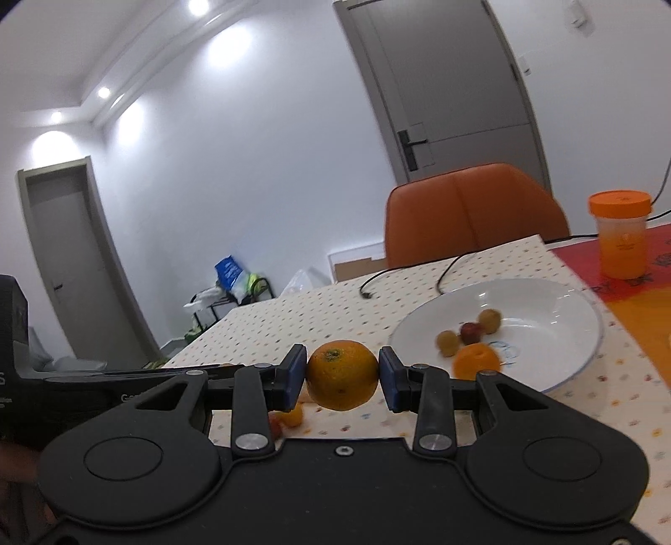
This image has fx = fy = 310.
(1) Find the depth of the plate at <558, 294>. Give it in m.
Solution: Looks like 0.28 m.
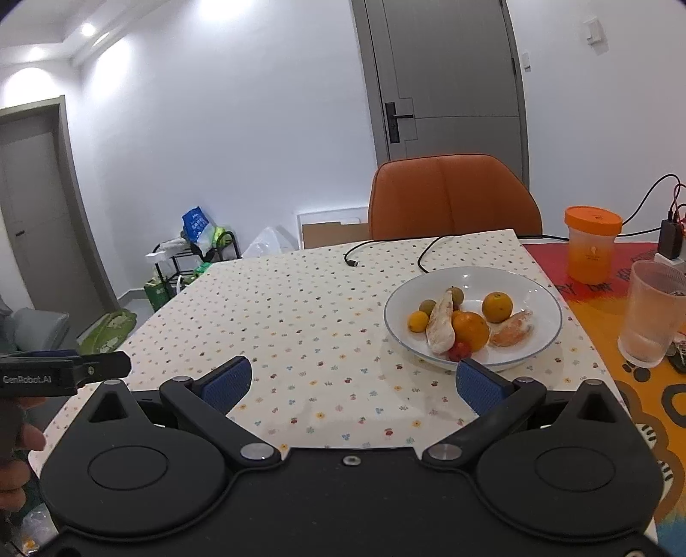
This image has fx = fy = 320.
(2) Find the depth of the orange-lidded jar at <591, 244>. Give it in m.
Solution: Looks like 0.38 m.
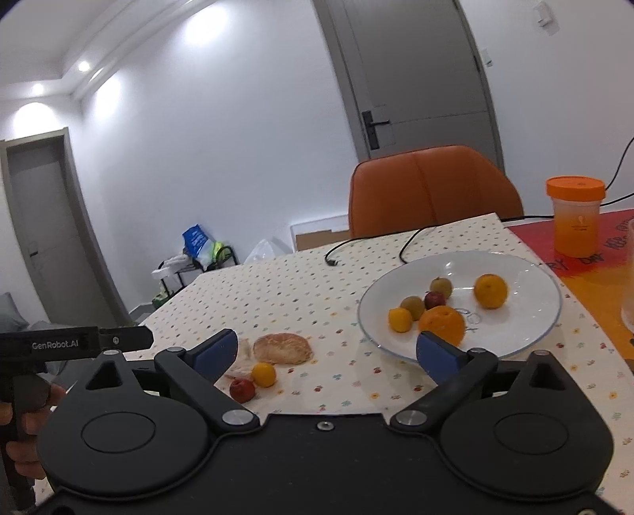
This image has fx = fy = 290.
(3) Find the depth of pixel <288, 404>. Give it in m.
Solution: Looks like 0.24 m.
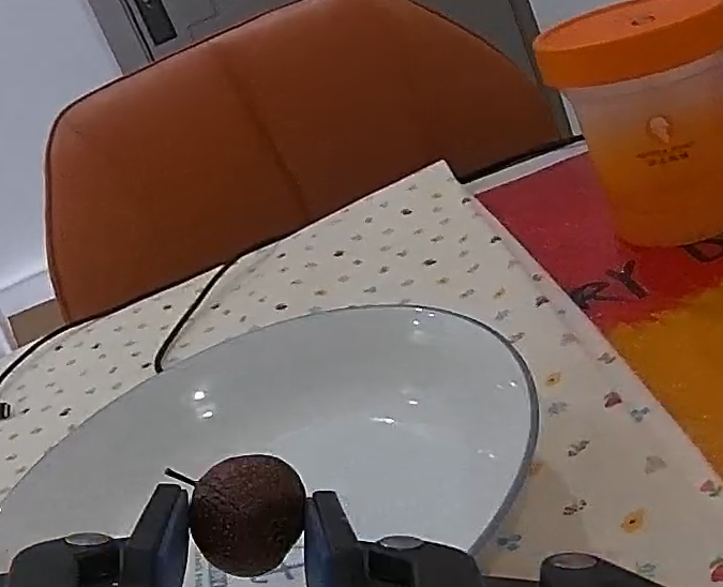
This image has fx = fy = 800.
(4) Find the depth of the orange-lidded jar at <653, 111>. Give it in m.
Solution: Looks like 0.34 m.
